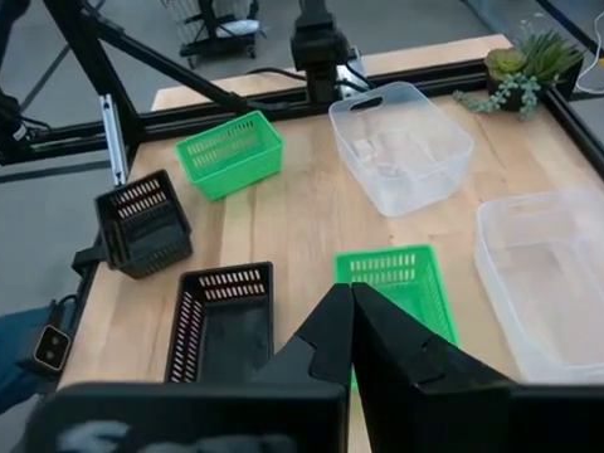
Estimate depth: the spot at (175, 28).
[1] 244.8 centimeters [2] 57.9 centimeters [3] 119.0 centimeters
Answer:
1
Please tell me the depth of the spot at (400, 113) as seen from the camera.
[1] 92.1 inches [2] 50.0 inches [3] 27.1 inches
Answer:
3
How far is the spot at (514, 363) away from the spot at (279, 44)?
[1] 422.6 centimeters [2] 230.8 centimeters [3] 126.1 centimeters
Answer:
2
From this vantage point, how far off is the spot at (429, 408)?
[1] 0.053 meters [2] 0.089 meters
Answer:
1
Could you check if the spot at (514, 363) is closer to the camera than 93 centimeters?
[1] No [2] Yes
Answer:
2
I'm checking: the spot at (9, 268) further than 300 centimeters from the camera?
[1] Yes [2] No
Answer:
2
